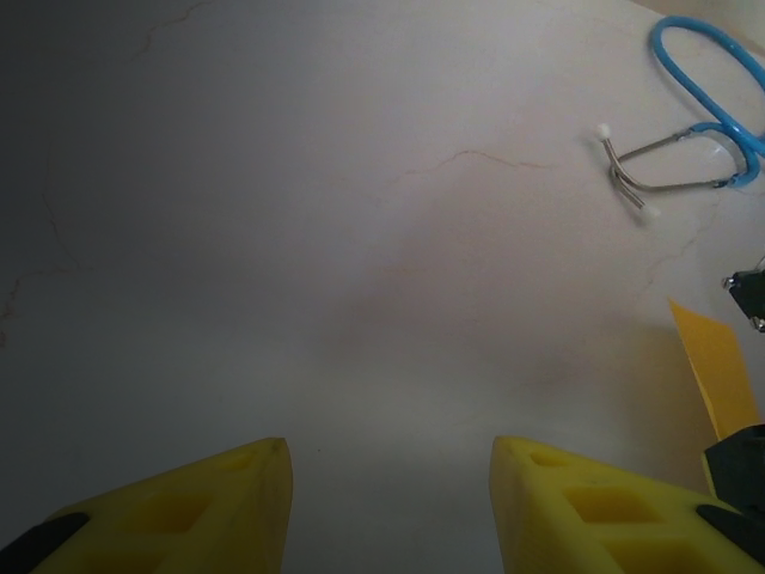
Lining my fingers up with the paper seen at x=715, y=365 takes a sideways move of 20.8 centimetres to the right.
